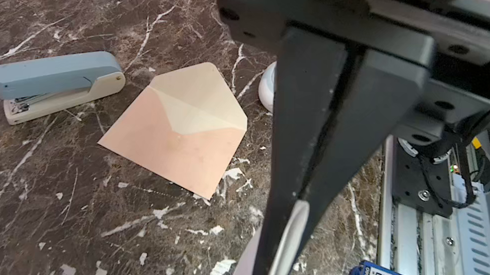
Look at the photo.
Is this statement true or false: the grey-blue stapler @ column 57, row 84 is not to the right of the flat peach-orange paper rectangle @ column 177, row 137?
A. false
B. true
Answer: B
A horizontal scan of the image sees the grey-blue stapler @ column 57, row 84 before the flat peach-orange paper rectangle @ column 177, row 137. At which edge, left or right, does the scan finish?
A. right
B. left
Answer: A
